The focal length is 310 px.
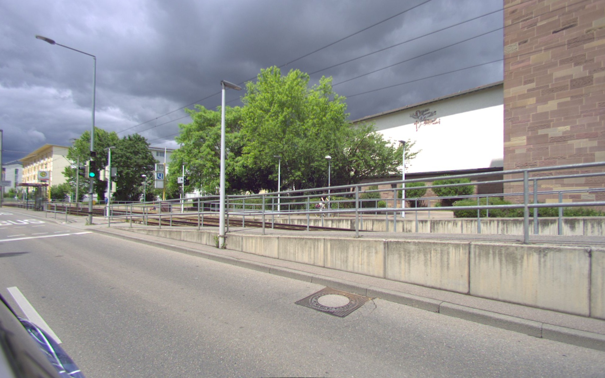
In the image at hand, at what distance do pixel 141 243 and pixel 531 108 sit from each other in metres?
20.3

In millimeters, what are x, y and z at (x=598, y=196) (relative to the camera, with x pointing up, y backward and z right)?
(-387, -15177, 14537)

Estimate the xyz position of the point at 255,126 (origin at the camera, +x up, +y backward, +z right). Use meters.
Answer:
(5.03, -26.31, -3.52)

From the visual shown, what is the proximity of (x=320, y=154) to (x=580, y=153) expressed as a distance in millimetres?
14833

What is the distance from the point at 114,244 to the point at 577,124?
2139 centimetres

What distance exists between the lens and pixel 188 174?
32.5 m

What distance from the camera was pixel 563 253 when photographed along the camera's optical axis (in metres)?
3.52

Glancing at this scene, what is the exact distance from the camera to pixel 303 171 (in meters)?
26.4

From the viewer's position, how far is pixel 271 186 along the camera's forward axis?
33.2 m

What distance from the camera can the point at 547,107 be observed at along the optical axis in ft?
55.6

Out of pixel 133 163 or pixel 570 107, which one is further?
pixel 133 163

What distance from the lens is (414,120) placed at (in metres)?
44.8

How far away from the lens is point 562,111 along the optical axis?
53.7ft

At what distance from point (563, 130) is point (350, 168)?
13.1 metres

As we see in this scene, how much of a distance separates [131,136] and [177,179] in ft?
113

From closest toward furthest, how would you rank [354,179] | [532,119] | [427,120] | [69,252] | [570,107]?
[69,252] < [570,107] < [532,119] < [354,179] < [427,120]

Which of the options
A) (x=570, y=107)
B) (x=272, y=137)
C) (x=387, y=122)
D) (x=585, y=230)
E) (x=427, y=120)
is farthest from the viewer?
(x=387, y=122)

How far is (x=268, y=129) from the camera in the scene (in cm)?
2610

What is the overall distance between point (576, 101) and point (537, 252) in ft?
57.5

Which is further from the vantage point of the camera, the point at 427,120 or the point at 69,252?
the point at 427,120

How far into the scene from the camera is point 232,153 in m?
34.4

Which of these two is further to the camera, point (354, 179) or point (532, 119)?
point (354, 179)

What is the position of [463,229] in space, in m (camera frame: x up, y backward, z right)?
(-1.59, -12.29, 6.49)
